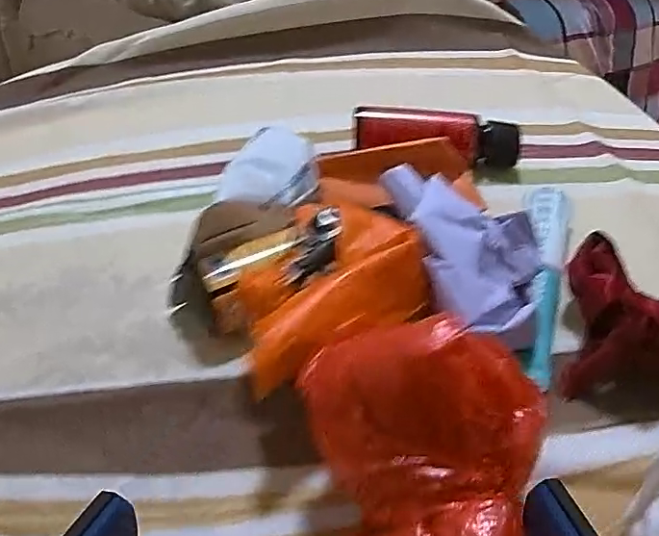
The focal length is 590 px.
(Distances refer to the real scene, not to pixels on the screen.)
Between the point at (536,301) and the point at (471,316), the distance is 2.1 centimeters.
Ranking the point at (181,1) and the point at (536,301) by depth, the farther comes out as the point at (181,1).
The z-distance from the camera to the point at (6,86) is 35.3 centimeters.
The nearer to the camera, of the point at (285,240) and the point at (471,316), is the point at (471,316).
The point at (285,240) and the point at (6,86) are 29.8 centimeters apart.
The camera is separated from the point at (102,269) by 20.4 centimeters.
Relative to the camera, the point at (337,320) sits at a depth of 13.8 centimeters.
